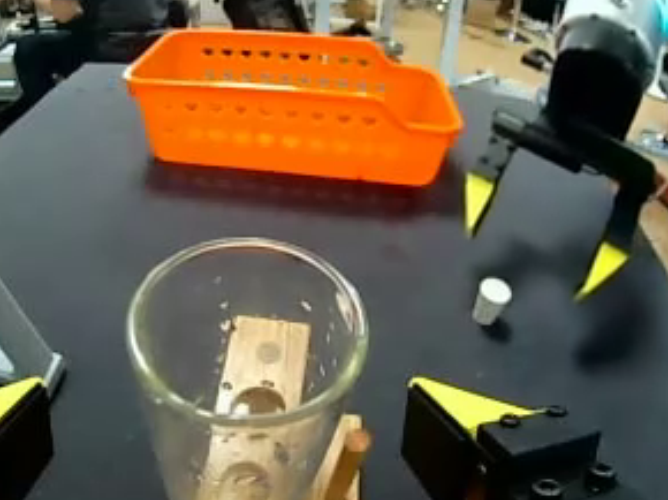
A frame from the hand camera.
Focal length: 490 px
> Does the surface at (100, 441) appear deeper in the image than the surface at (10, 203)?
No.
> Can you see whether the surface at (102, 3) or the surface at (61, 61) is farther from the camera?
The surface at (61, 61).
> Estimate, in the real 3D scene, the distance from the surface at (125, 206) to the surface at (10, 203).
About 11.1 centimetres.
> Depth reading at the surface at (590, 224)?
About 43.3 centimetres.
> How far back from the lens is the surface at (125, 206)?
About 37.3 centimetres.
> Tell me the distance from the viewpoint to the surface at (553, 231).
About 41.6 centimetres.
